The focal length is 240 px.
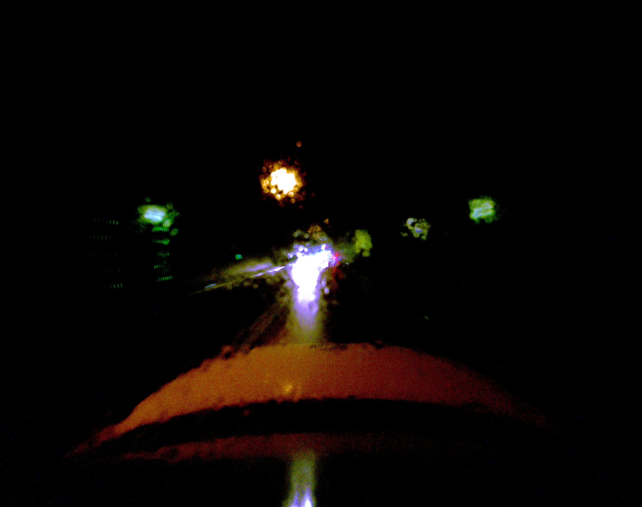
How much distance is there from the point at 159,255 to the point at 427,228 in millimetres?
12950

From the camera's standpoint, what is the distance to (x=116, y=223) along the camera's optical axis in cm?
792

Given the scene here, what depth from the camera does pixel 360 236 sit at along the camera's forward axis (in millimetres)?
33199

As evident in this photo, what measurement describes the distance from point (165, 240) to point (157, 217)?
88 cm

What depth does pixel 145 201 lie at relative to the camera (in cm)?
869

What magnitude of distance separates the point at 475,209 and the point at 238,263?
15.0m

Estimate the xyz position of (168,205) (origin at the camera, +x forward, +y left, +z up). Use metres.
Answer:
(10.01, 6.56, 1.92)

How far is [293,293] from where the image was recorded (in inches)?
365

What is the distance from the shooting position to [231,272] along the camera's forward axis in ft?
53.3

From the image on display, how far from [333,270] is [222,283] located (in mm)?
20797

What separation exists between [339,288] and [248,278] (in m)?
19.6

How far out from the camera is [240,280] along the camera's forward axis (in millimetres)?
13904

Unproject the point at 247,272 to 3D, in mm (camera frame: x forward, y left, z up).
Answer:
(18804, 6116, -1597)

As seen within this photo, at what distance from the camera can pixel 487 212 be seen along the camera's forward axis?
8.81 m

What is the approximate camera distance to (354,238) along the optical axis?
33.3 meters

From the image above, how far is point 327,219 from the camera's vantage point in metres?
33.3

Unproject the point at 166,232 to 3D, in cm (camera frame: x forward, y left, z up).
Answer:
(969, 641, 79)
